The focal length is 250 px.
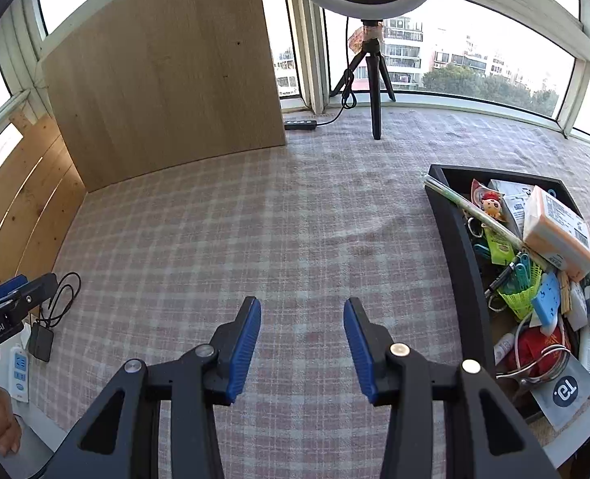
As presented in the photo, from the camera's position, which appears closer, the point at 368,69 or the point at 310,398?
the point at 310,398

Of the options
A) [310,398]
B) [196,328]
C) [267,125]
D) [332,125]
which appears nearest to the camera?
[310,398]

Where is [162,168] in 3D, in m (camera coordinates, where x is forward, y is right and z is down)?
(0.444, -0.270, -0.145)

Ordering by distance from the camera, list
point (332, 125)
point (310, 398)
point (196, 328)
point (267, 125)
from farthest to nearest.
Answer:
1. point (332, 125)
2. point (267, 125)
3. point (196, 328)
4. point (310, 398)

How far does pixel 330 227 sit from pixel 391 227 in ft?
0.264

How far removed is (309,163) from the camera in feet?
1.292

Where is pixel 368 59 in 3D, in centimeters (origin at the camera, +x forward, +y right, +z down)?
(33.0, 12.2, -30.5)

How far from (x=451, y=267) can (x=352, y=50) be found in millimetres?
376

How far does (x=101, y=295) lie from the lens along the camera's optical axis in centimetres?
30.6

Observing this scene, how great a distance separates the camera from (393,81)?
0.463 metres

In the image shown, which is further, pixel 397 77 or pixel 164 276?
pixel 397 77

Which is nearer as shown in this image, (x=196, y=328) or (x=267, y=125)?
(x=196, y=328)

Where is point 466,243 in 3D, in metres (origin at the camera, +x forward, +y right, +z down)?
(0.227, 0.187, 0.004)

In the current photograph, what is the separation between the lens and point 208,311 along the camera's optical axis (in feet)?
0.905

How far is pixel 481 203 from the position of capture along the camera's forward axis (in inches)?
10.47

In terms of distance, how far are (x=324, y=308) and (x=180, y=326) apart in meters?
0.174

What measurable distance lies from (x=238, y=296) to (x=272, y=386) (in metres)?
0.110

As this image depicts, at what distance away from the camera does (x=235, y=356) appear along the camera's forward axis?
7.6 cm

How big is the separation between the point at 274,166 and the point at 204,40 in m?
0.252

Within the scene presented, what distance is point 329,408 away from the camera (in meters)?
0.201

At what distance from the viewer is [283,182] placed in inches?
14.81

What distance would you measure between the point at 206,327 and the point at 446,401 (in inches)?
10.22

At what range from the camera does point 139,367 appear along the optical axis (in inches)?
2.49
